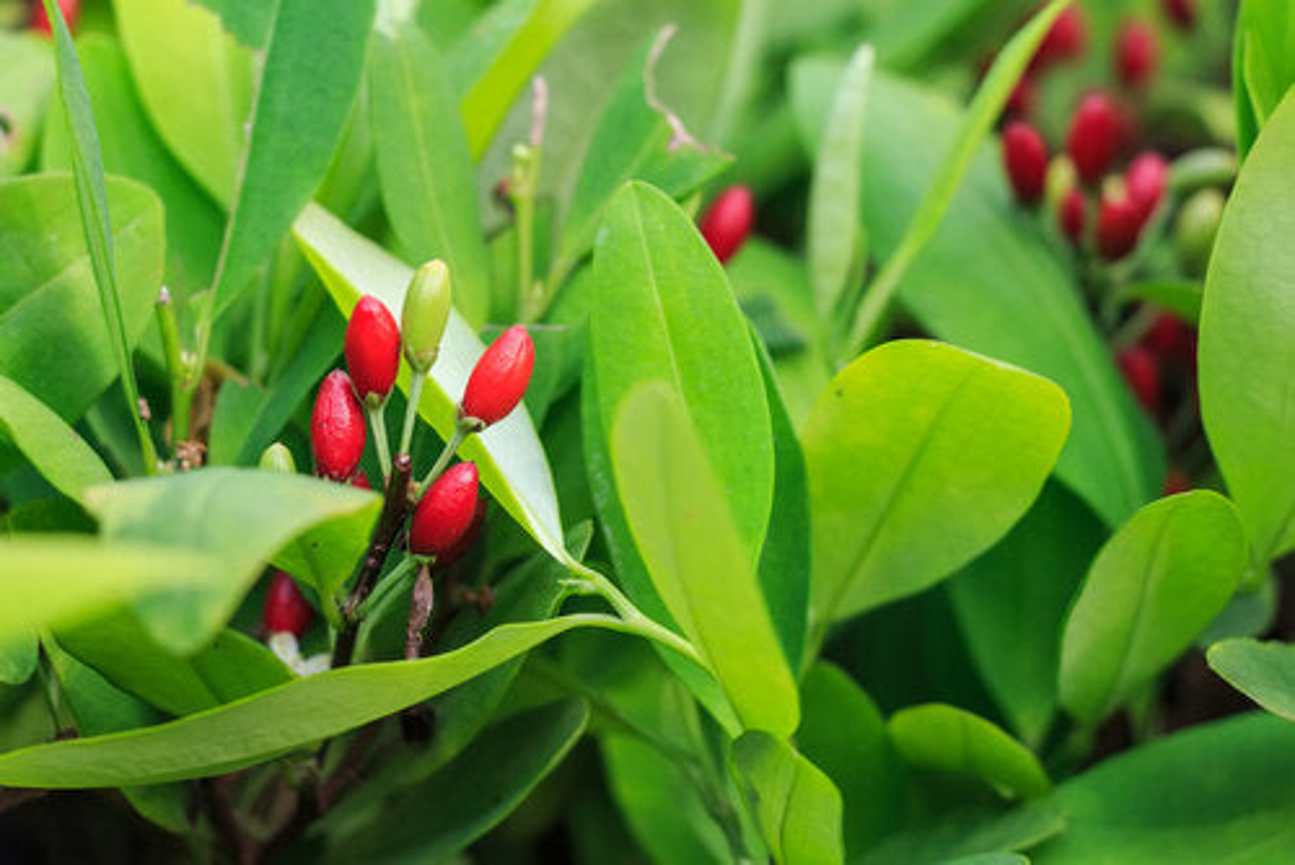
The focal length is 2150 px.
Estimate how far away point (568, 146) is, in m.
0.25
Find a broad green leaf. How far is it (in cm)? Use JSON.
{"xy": [446, 376], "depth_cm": 19.4}
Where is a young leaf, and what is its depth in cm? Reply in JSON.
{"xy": [1148, 599], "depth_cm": 20.6}
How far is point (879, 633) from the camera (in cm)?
25.0
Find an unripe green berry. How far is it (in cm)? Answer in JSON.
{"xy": [426, 314], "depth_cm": 18.6}
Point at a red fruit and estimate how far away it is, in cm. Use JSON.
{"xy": [337, 428], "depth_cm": 18.6}
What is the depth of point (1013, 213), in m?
0.27
